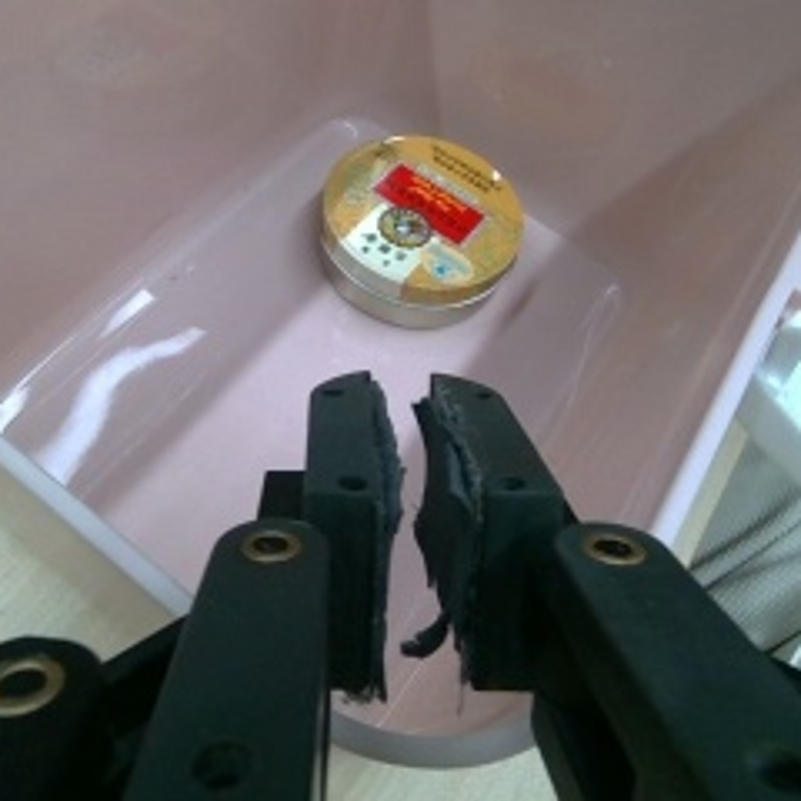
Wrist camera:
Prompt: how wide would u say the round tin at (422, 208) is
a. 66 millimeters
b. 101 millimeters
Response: a.

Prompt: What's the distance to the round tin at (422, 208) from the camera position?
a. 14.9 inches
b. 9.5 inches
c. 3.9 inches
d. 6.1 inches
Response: b.

